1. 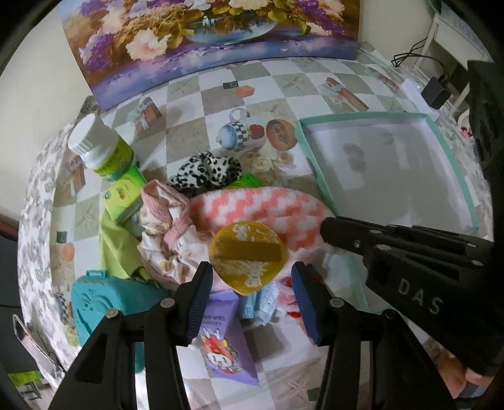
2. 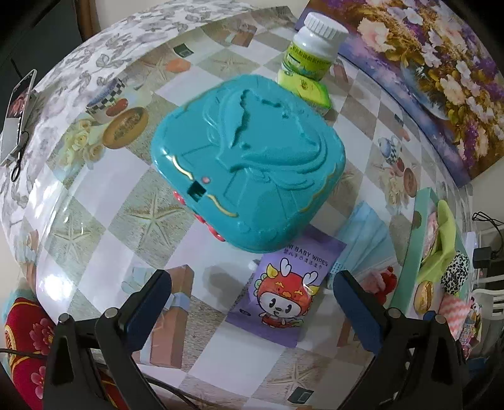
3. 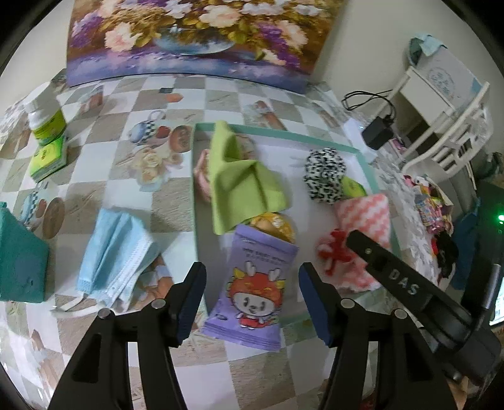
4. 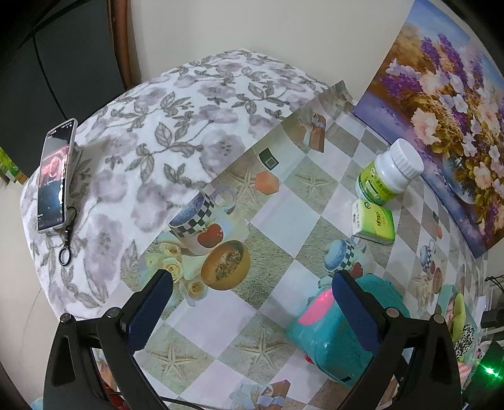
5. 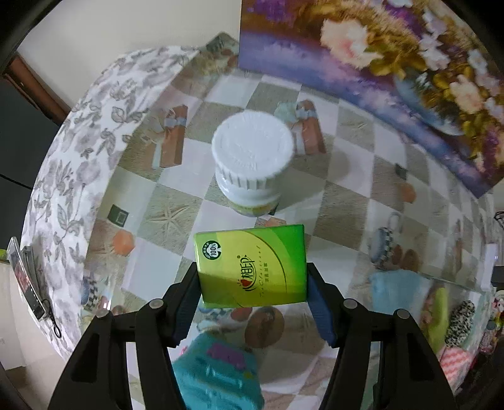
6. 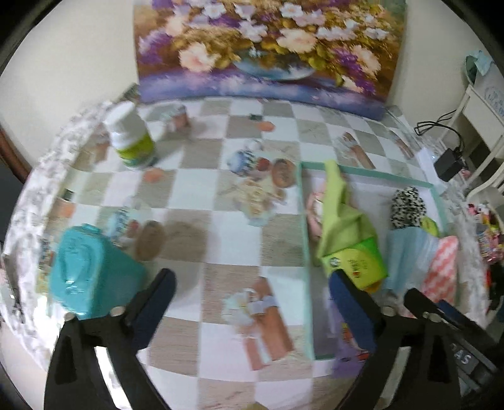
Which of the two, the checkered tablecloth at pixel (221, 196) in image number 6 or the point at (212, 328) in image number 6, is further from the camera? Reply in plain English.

It's the checkered tablecloth at pixel (221, 196) in image number 6.

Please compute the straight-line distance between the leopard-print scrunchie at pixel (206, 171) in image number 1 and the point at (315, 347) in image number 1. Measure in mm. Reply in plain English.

208 millimetres

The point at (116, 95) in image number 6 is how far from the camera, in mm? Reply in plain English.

Estimated at 390 millimetres.

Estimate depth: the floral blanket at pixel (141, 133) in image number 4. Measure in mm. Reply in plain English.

I'd say 241 millimetres.

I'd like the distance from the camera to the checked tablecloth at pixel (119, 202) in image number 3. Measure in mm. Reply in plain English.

Maybe 176 millimetres.

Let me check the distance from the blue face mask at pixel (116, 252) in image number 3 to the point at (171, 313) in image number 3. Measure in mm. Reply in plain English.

Roughly 116 millimetres in a straight line.

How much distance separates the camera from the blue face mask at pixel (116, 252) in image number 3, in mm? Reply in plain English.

I'd say 141 millimetres.

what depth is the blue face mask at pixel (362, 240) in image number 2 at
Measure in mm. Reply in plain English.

154 millimetres or so.

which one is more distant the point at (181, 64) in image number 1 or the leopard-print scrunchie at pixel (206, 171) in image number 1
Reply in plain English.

The point at (181, 64) in image number 1 is more distant.

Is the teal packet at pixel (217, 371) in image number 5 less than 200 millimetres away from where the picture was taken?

Yep

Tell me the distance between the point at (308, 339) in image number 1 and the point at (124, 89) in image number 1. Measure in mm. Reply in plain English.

My estimate is 512 millimetres.

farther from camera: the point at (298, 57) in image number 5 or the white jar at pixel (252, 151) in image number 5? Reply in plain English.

I think the point at (298, 57) in image number 5.

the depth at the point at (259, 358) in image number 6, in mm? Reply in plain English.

Its depth is about 163 millimetres.

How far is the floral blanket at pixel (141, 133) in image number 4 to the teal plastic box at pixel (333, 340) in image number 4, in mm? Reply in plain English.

Close to 333 millimetres.

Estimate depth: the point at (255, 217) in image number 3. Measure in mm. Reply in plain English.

About 196 millimetres from the camera.

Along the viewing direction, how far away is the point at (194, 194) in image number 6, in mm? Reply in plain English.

Roughly 248 millimetres from the viewpoint.

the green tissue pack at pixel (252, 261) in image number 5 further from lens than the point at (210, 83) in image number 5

Nope

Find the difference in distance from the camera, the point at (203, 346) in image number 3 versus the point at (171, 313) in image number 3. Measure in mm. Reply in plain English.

80 millimetres behind.

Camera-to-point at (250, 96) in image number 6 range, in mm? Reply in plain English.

Its depth is about 359 millimetres.

